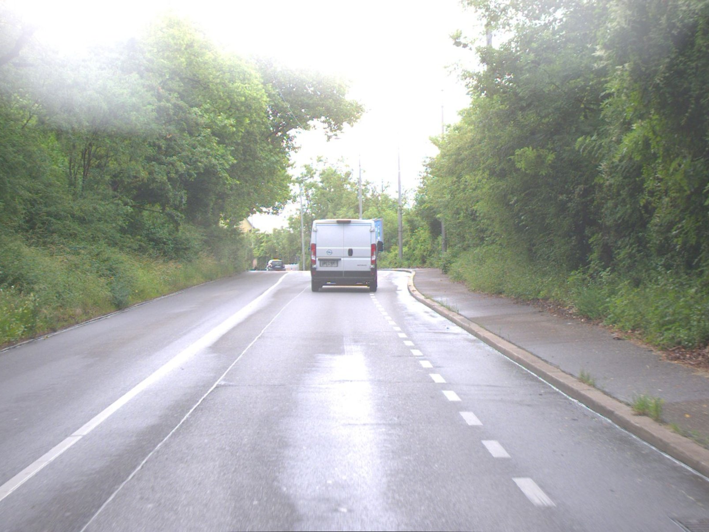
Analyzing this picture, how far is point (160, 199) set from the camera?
2124 inches

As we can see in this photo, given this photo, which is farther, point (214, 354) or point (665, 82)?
point (214, 354)

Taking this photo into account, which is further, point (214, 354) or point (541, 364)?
point (214, 354)

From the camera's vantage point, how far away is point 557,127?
28.2 metres

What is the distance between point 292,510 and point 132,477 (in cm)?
165

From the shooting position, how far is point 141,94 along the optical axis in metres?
43.8

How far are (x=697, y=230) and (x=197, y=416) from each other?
35.6 feet

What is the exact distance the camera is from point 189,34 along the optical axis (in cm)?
5765

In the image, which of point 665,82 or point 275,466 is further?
point 665,82

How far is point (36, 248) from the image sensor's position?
3264cm

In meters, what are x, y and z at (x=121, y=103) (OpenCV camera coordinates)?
(-6.53, -4.53, 42.47)

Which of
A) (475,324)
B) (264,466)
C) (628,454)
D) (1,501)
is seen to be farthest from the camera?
(475,324)

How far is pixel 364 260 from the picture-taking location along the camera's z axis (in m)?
45.7

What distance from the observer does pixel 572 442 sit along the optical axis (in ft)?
37.9

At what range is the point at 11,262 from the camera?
29892 mm

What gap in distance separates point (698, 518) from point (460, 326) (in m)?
18.8

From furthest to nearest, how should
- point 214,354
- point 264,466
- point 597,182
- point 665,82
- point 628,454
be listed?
point 597,182 → point 214,354 → point 665,82 → point 628,454 → point 264,466

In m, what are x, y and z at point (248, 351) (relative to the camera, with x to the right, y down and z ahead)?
(-1.46, 1.17, 20.81)

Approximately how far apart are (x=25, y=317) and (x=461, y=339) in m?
7.75

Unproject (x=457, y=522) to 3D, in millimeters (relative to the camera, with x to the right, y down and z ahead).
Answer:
(550, 1356, 8114)

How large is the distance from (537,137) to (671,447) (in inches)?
658

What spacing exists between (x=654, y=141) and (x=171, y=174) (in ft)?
107

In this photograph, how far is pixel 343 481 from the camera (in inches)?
376
